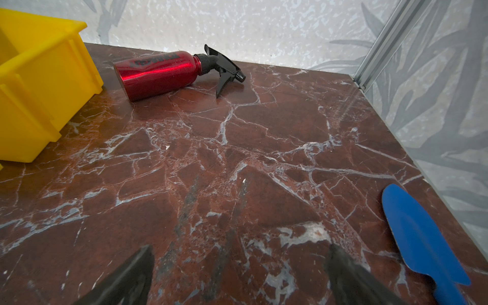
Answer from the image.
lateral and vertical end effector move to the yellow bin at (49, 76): Left 19.7cm, then up 7.4cm
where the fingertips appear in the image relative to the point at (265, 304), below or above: Above
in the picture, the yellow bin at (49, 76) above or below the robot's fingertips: Above
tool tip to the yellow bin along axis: 13.8cm
